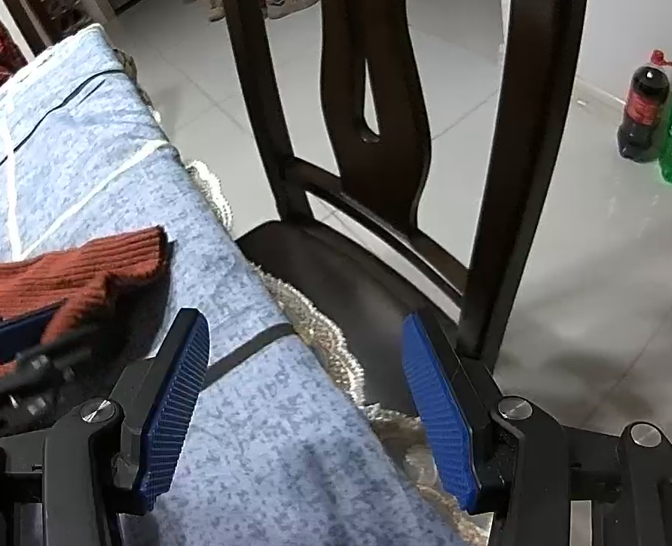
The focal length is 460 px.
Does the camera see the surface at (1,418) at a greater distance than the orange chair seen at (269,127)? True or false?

There isn't an orange chair in this view.

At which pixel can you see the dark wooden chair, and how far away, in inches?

(396,15), 12.4 inches

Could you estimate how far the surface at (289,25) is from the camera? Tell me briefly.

In camera coordinates, the surface at (289,25) has a depth of 73.8 inches.

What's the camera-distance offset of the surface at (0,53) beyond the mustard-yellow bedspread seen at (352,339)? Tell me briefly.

This photo doesn't show any mustard-yellow bedspread.

